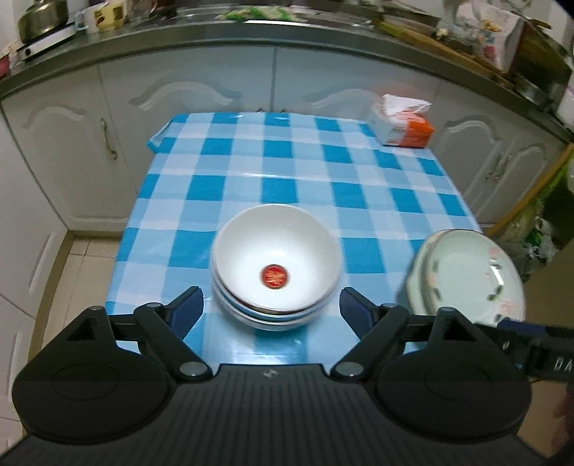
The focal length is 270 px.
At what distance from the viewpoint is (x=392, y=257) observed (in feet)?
1.107

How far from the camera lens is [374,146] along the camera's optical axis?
512 mm

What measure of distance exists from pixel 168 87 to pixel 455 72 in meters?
0.665

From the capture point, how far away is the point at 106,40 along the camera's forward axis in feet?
1.198

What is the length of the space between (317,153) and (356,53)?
240mm

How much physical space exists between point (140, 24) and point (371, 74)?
0.580 metres

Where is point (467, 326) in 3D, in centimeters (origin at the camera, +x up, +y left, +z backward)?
(-3.6, -6.9, -7.1)

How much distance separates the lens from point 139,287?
0.281 meters

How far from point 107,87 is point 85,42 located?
14.6cm

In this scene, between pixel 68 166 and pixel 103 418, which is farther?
pixel 68 166

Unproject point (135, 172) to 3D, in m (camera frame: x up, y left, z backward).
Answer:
(0.151, 0.397, -0.686)

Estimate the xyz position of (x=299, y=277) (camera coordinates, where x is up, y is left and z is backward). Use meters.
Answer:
(-0.054, -0.027, -0.274)

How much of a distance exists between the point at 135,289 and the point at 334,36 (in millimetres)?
535

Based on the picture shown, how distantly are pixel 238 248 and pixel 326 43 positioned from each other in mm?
430

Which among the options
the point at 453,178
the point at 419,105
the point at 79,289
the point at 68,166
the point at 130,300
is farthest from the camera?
the point at 79,289

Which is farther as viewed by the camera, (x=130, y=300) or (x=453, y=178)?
(x=453, y=178)

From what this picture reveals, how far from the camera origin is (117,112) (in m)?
0.526

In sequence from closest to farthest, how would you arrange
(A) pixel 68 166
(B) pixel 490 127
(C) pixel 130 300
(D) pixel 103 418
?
(D) pixel 103 418 < (C) pixel 130 300 < (B) pixel 490 127 < (A) pixel 68 166

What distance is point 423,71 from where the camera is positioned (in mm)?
463

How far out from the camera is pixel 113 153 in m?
0.616

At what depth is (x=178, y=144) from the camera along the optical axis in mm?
463

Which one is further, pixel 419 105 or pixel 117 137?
pixel 117 137

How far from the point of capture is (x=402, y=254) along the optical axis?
0.341 m
